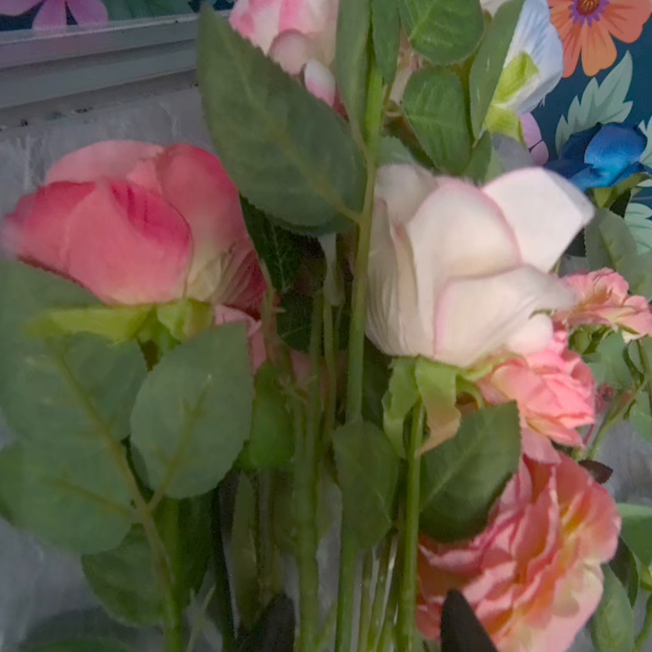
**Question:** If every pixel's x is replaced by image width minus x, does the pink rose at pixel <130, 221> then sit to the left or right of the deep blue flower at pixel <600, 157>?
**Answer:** right

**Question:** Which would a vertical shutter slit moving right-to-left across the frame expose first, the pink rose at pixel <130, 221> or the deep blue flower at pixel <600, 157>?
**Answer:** the deep blue flower

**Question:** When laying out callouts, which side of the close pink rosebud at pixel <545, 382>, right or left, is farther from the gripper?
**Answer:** right

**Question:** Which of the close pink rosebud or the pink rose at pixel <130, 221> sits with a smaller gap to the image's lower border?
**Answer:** the close pink rosebud

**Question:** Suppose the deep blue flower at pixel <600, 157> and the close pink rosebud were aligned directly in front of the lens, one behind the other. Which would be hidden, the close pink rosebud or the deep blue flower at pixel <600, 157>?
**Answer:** the deep blue flower

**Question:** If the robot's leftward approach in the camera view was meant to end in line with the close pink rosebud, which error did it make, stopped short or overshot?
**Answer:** overshot

